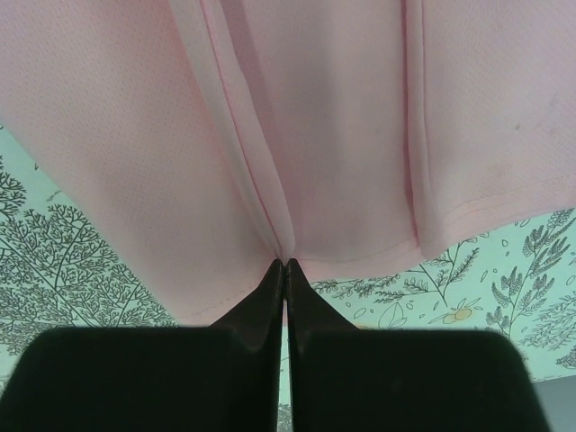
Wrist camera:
Input: What's the 3D distance the cloth at pixel (297, 135) to the spot at (281, 245) (cm)?
Output: 4.8
Input: Estimate the distance from the camera to the cloth at pixel (297, 135). Measure in cm.
Output: 12.7
Input: What's the depth to the spot at (281, 245) (cm)?
Output: 15.1
Input: Answer this for the image: the spot at (406, 41) closer to the camera than the spot at (328, 230)? (yes/no)
Output: yes
Input: Calculate the distance from the spot at (346, 230) to the spot at (471, 148). Measure in cm.
Output: 5.9
Input: Out of the spot at (346, 230) and the spot at (51, 72), which one is the farther away?
Output: spot at (346, 230)
